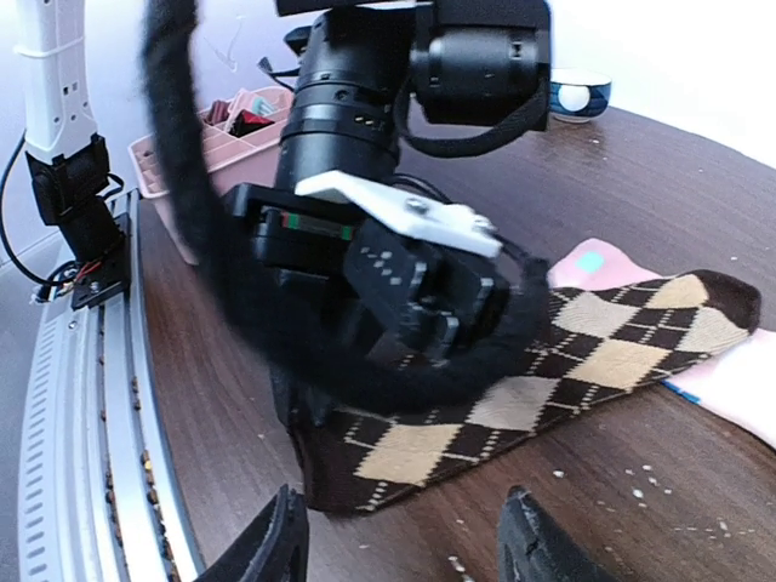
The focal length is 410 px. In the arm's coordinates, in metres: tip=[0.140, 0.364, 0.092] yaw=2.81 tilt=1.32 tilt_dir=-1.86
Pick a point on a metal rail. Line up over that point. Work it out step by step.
Metal rail: pixel (103, 515)
Going straight down, the gripper lands at: (430, 574)
Error right in the image ≈ -0.183 m
Error up in the image ≈ 0.013 m
Image right, in the arm's axes = (cos(yaw), sin(yaw)) = (cos(2.81), sin(2.81)) = (-0.946, 0.326)
Image up, in the arm's axes = (-sin(yaw), cos(yaw)) = (-0.326, -0.946)
Move = error right · image right + error up · image up = -0.183 · (-0.946, 0.326) + 0.013 · (-0.326, -0.946) = (0.169, -0.072) m
Goal = tip + move = (0.140, 0.364) + (0.169, -0.072) = (0.309, 0.292) m
Distance to move = √(0.169² + (-0.072)²) = 0.184 m
Lined up before moving (within 0.02 m)? 0.184 ≥ 0.02, so no
